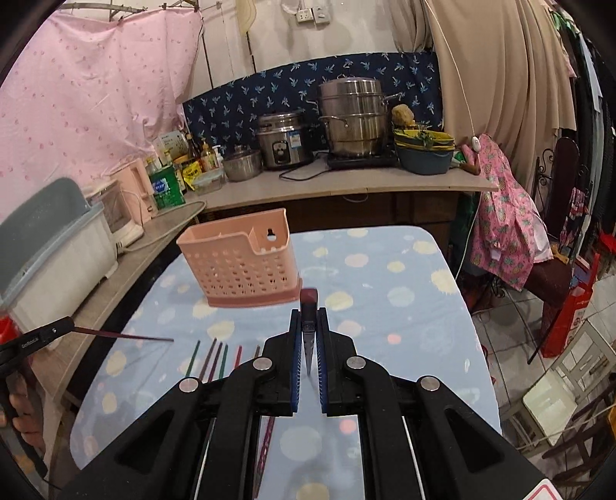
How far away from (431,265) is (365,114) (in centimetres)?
63.4

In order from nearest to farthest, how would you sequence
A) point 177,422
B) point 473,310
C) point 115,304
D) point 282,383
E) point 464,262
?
point 177,422
point 282,383
point 115,304
point 464,262
point 473,310

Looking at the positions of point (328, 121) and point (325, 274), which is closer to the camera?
point (325, 274)

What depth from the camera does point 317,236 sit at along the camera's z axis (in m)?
0.57

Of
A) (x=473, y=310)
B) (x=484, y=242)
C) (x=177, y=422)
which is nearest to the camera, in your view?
(x=177, y=422)

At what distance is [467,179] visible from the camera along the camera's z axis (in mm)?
693

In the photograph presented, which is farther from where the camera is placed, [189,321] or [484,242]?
[484,242]

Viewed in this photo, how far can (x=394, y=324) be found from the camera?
0.33m

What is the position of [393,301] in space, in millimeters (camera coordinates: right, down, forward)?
(134, 69, 363)

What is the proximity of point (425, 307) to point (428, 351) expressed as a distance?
0.265 ft

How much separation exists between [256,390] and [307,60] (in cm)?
132.0

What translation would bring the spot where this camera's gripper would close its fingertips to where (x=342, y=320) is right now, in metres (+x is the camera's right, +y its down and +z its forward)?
(0.049, 0.057, 0.223)

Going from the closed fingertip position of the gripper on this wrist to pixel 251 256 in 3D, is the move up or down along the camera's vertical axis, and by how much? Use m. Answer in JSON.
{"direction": "up", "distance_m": 0.039}

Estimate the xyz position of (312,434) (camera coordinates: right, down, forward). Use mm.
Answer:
(4, 202, 219)

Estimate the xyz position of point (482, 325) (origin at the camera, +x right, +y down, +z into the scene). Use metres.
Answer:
(0.947, 0.366, 1.023)

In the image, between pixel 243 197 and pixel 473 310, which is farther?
pixel 473 310

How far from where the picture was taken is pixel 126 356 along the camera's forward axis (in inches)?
13.28

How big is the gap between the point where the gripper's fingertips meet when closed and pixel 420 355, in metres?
0.23

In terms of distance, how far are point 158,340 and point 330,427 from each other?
13.63 inches

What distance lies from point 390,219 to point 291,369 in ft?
2.92

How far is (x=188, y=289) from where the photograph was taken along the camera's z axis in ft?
1.58

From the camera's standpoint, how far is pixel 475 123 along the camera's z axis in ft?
2.66

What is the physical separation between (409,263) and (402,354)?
0.20m

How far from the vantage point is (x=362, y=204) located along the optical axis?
84.0 centimetres

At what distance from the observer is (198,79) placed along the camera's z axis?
40.75 inches

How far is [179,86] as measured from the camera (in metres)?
0.94

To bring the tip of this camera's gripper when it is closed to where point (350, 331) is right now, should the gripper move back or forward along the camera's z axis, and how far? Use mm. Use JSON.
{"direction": "forward", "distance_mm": 204}
